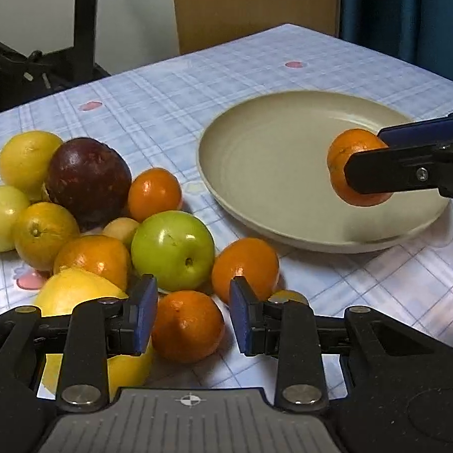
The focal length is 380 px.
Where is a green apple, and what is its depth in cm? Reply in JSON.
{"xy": [171, 246], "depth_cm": 18.7}
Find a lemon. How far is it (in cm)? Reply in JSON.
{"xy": [71, 287], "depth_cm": 14.7}
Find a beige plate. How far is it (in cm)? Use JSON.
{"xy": [261, 153], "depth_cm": 29.8}
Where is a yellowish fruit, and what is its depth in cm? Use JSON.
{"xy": [46, 226], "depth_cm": 20.7}
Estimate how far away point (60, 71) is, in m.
1.044
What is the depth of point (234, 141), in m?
0.309
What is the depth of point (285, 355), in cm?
7.6
